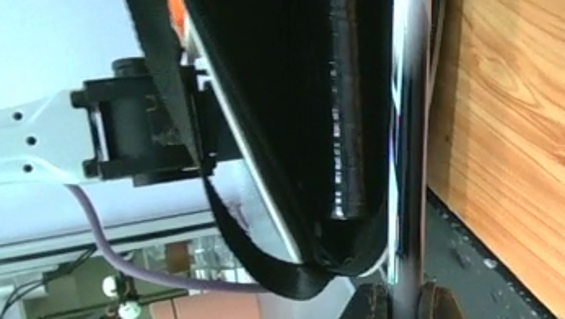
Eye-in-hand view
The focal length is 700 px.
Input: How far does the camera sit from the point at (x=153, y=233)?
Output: 900 mm
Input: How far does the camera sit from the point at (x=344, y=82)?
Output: 288 mm
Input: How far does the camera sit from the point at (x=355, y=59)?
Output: 287 mm
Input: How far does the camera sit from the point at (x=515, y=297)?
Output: 261 mm
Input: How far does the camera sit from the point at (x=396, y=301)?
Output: 122 mm
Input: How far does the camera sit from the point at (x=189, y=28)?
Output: 281 mm
